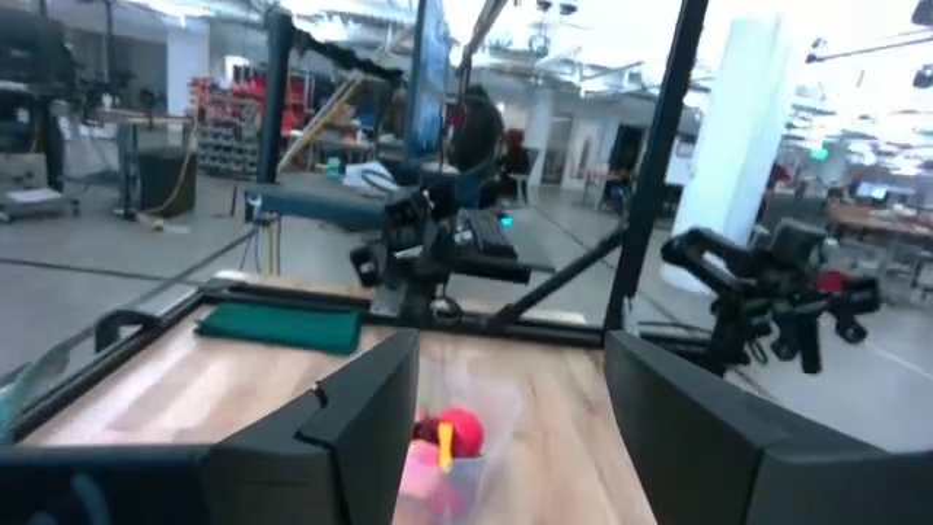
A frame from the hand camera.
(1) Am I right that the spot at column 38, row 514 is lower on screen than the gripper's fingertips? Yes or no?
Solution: yes
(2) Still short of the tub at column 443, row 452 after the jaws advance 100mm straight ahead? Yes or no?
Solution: yes
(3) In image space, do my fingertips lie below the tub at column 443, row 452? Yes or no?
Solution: no
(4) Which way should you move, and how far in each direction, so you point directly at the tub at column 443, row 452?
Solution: left: 36mm, then down: 259mm
